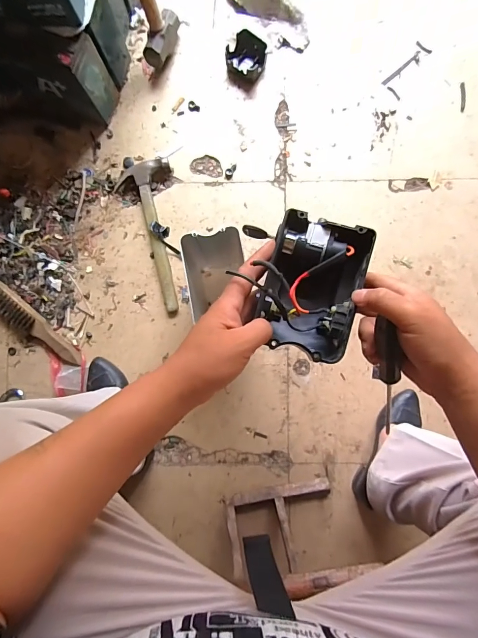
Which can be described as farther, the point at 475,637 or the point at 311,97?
the point at 311,97

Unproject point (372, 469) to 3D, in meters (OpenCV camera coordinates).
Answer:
(0.248, 0.281, 0.648)

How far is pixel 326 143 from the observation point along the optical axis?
76.1cm

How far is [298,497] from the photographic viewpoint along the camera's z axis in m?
0.711

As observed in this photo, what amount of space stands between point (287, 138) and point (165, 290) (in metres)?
0.427

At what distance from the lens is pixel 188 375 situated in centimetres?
28.2

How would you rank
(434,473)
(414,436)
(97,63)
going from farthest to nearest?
1. (97,63)
2. (414,436)
3. (434,473)

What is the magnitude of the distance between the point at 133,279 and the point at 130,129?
1.106 ft

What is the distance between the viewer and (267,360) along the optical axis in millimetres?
739

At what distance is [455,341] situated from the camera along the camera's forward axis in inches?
11.07

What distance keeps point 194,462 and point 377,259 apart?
0.585 meters

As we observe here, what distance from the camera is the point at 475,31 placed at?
762mm

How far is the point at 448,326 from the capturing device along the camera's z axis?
0.284 metres

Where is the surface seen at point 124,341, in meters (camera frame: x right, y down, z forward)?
(-0.246, 0.048, 0.747)

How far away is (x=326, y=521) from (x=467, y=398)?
56.2cm

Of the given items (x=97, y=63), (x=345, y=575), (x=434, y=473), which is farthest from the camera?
(x=97, y=63)

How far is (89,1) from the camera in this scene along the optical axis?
1.994ft

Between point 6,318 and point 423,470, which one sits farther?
point 6,318

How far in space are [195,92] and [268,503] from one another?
0.891 meters

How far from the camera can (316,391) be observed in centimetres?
73.1

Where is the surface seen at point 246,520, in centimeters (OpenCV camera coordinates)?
(1.4, 40.2, 69.6)

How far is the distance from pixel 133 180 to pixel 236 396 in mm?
512

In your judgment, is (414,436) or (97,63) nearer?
(414,436)
